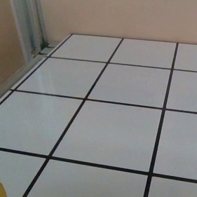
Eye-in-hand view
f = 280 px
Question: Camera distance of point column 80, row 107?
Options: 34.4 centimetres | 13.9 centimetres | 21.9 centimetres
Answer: 34.4 centimetres

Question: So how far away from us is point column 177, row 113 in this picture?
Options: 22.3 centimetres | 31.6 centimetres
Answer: 31.6 centimetres

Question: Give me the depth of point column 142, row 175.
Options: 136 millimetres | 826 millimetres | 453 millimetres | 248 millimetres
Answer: 248 millimetres

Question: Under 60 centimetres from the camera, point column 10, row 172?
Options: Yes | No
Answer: Yes

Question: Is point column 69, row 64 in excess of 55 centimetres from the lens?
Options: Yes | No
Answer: No

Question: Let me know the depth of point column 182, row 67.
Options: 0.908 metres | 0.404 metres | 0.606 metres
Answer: 0.404 metres

